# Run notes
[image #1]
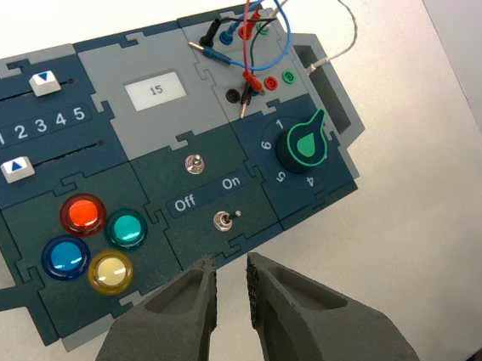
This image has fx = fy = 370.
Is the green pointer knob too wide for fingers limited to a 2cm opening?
Yep.
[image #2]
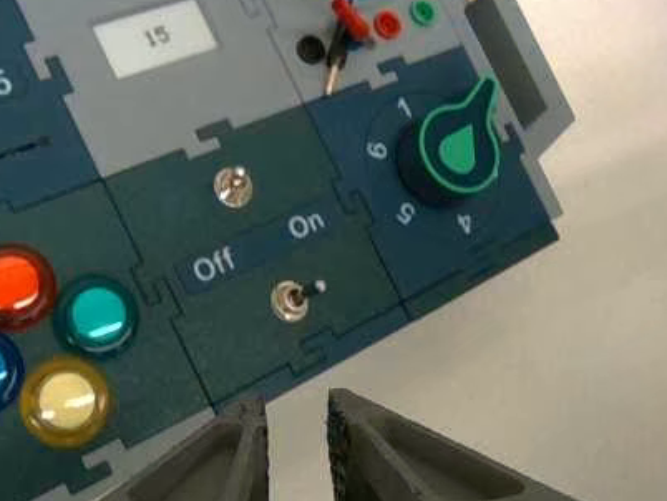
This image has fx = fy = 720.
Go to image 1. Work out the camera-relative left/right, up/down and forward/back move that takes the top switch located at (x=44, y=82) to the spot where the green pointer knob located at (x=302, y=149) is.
Right by 20.8cm; down by 4.2cm; forward by 5.4cm.
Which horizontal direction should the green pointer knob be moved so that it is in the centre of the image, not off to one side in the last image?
Left.
